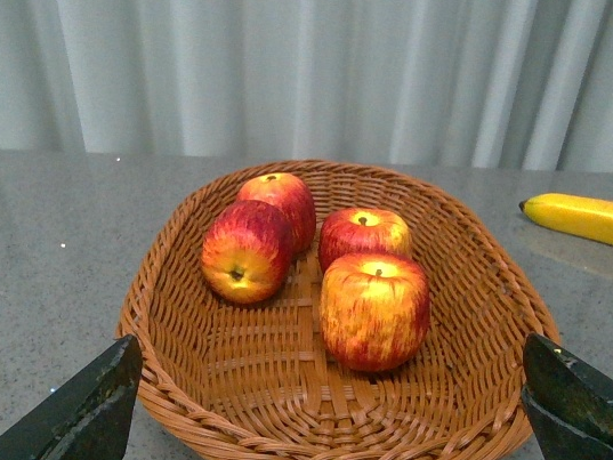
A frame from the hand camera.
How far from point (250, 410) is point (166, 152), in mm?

543mm

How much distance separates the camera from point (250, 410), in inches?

9.9in

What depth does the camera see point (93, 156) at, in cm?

66.4cm

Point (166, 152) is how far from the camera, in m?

0.708m

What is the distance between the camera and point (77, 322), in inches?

13.0in

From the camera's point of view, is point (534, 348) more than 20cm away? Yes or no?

no

